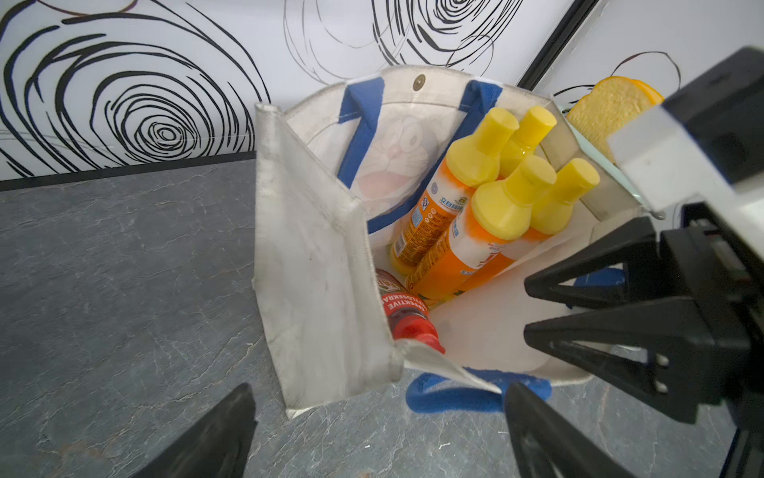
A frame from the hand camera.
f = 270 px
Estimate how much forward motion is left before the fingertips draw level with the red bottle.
0.083 metres

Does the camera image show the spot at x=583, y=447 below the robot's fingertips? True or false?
true

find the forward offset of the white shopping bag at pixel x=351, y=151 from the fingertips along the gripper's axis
0.180 metres

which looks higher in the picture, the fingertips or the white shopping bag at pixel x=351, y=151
the white shopping bag at pixel x=351, y=151

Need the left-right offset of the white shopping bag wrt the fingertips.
0.024 metres left

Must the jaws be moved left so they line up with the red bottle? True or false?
false

